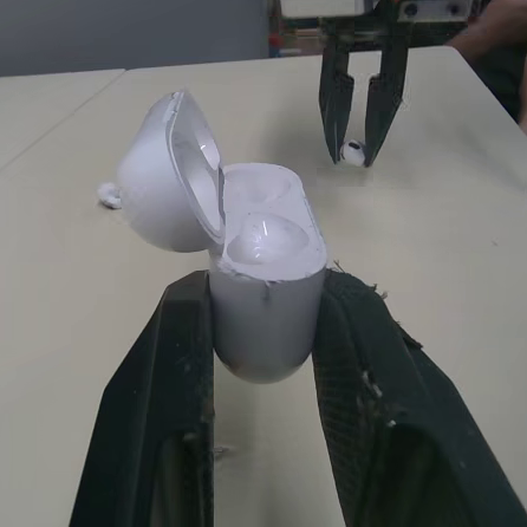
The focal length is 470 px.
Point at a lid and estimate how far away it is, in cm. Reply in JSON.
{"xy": [170, 181], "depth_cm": 7.5}
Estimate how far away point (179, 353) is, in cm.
6.7
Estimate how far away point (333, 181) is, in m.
0.285
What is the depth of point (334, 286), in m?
0.081
